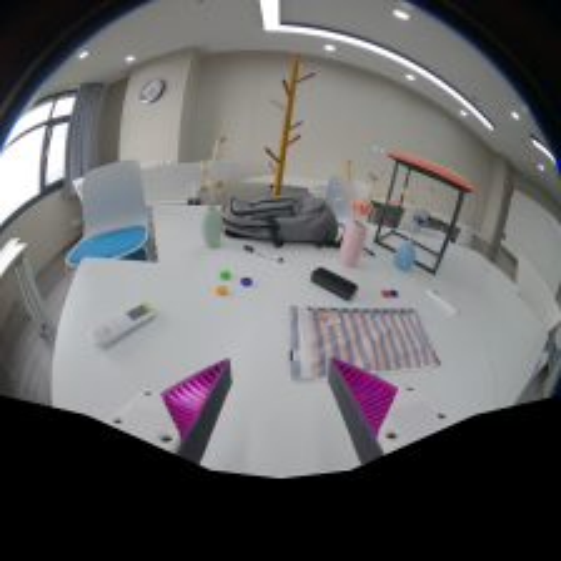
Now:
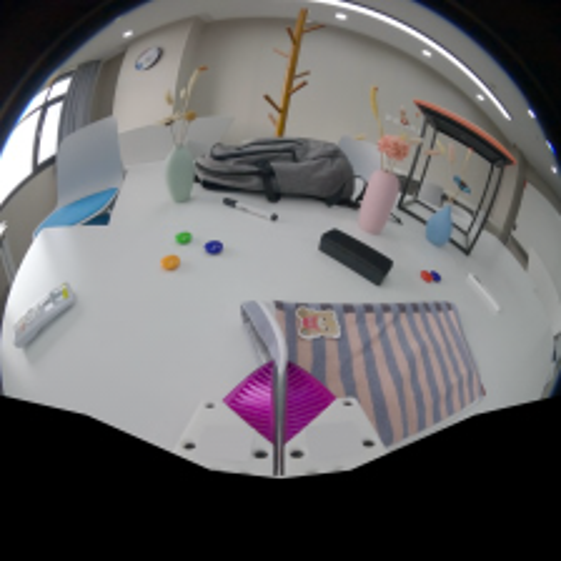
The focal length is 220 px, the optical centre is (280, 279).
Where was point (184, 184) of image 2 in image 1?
[215, 234]
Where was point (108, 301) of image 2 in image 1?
[185, 313]
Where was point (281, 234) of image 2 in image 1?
[286, 272]
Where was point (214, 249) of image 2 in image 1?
[247, 282]
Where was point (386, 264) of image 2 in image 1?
[353, 288]
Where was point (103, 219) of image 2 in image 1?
[141, 254]
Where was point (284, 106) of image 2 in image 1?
[281, 156]
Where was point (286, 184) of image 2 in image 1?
[287, 234]
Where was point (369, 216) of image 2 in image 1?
[345, 255]
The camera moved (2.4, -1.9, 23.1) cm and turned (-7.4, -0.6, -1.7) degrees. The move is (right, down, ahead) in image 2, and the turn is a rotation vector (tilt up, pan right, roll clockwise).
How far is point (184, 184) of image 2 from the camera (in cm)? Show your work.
Same point in image 1: (215, 234)
Lens distortion: too large to triangulate
Depth ≈ 44.4 cm
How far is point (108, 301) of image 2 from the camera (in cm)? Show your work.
Same point in image 1: (185, 313)
Lens distortion: too large to triangulate
Depth ≈ 22.4 cm
